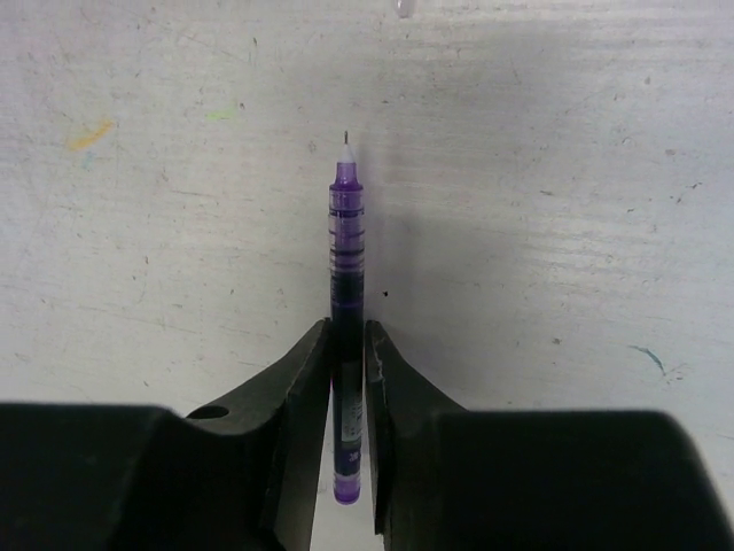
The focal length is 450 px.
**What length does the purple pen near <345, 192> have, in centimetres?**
Best guess, 12.1 centimetres.

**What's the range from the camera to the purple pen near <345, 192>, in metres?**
0.119 metres or so.

